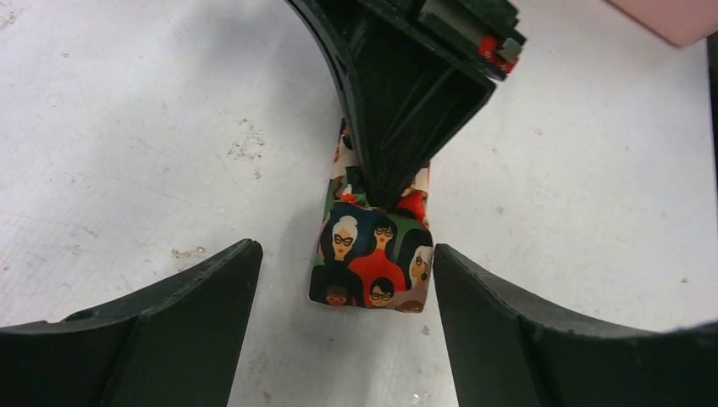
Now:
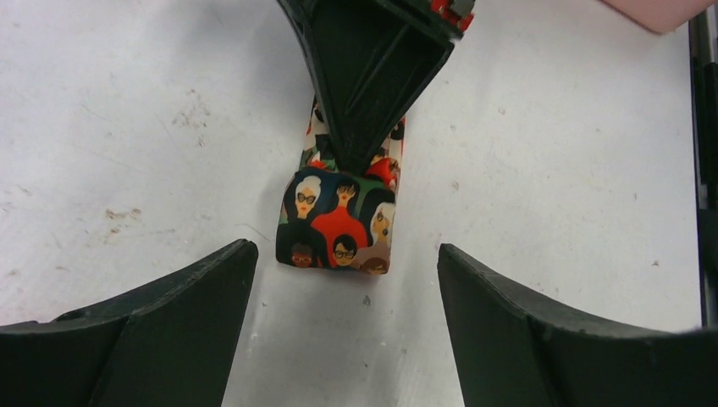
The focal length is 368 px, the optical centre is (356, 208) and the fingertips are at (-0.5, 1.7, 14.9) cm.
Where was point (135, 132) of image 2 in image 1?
[192, 166]
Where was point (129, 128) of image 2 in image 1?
[186, 162]
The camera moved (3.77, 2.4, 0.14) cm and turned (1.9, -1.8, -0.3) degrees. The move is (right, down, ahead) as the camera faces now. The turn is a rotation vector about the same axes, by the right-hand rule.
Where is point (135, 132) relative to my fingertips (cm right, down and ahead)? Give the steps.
In image 1: (192, 166)
Lens distortion: small
With the camera's turn undone = (192, 166) rotated by (-1.9, 1.8, 0.3) degrees = (206, 178)
Shift in x = 206 - 135 = 71 px
Pixels from centre = 206 - 356 = -150 px
Depth = (focal length * move right - pixels from centre * move ahead) / shift = (368 * 3.77 - (-150) * 0.14) / 71 = (1387.36 - (-21)) / 71 = 1408.36 / 71 = 19.8 cm
Right of the camera ~ -12.1 cm
Down from the camera ~ -4.1 cm
Offset = (right, down, depth) - fingertips = (-12.1, -4.1, 19.8) - (-0.5, 1.7, 14.9) = (-11.6, -5.8, 4.9) cm
Between the fingers? no
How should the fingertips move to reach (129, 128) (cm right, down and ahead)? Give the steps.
In image 1: (186, 162)
Lens distortion: small
With the camera's turn undone = (186, 162) rotated by (-1.9, 1.8, 0.3) degrees = (201, 174)
Shift in x = 201 - 129 = 72 px
Pixels from centre = 201 - 356 = -155 px
Depth = (focal length * move right - pixels from centre * move ahead) / shift = (368 * 3.77 - (-155) * 0.14) / 72 = (1387.36 - (-21.7)) / 72 = 1409.06 / 72 = 19.6 cm
Right of the camera ~ -12.3 cm
Down from the camera ~ -4.3 cm
Offset = (right, down, depth) - fingertips = (-12.3, -4.3, 19.6) - (-0.5, 1.7, 14.9) = (-11.8, -6.0, 4.7) cm
Between the fingers? no
